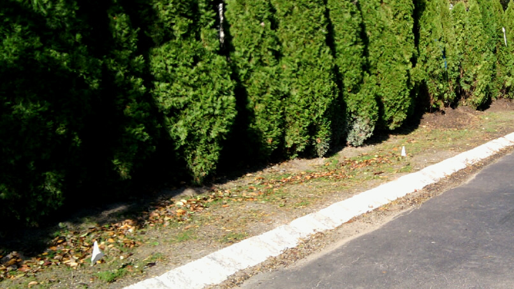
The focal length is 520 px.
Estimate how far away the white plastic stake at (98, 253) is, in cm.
484.8
